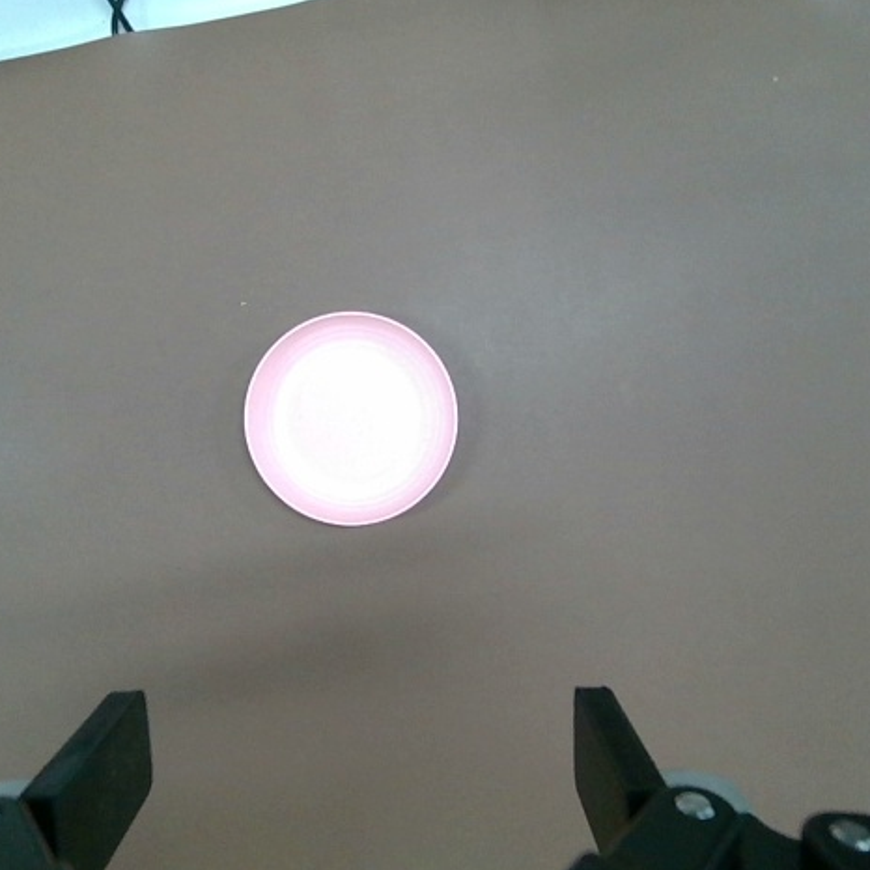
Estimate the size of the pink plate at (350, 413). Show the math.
Physical size ≈ 19.8 cm
Opposite edges: (350, 312), (350, 525)
Size in the image = 525 − 312 = 213 px
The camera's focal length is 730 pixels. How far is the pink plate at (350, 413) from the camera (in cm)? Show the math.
Depth = focal length × physical size ÷ size in the image = 730 × 19.8 ÷ 213 = 67.9 cm
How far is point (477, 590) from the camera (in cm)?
70.0
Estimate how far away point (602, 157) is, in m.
0.685
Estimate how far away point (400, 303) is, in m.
0.690
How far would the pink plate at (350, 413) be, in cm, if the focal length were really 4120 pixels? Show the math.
Depth = focal length × physical size ÷ size in the image = 4120 × 19.8 ÷ 213 = 383.0 cm
